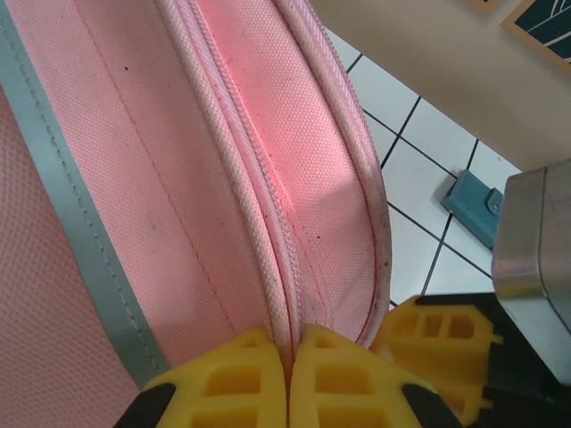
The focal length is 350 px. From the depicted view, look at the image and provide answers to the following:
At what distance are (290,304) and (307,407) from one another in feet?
0.065

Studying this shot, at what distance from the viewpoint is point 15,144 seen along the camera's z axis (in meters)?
0.096

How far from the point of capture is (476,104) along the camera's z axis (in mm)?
507

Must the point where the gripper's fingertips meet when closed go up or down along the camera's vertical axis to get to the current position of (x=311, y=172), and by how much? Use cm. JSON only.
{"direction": "up", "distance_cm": 4.7}

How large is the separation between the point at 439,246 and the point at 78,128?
375mm

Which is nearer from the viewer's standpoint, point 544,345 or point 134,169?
point 544,345

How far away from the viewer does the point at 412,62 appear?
1.668 ft

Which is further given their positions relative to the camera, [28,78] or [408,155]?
[408,155]

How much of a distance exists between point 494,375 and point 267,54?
0.127 meters

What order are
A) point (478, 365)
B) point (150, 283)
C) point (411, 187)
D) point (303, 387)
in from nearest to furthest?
point (303, 387) < point (150, 283) < point (478, 365) < point (411, 187)

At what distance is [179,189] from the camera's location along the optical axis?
0.095 m

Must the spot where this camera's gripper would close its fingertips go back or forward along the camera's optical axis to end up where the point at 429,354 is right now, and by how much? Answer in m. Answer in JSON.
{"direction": "forward", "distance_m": 0.041}

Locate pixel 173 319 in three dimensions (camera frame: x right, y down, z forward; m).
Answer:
(-0.029, 0.027, 0.093)

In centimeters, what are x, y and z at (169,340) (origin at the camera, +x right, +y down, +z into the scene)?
(-3.0, 3.3, 9.3)

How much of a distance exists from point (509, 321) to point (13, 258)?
15.7cm

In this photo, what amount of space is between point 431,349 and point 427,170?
1.111ft

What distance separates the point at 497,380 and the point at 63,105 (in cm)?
16.0

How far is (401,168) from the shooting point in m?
0.419

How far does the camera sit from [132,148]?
9.7 centimetres

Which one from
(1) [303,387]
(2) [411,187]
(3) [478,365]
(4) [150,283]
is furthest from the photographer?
(2) [411,187]

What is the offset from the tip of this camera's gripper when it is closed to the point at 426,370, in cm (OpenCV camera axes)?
(5.5, 2.7, 4.5)

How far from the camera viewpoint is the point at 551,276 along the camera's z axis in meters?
0.065

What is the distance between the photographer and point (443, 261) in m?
0.381

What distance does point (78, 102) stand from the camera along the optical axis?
0.316ft

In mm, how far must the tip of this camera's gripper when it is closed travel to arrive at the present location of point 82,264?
61

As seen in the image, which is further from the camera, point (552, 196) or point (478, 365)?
point (478, 365)

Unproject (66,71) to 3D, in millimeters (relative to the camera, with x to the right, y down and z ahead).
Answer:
(-60, -40, 97)
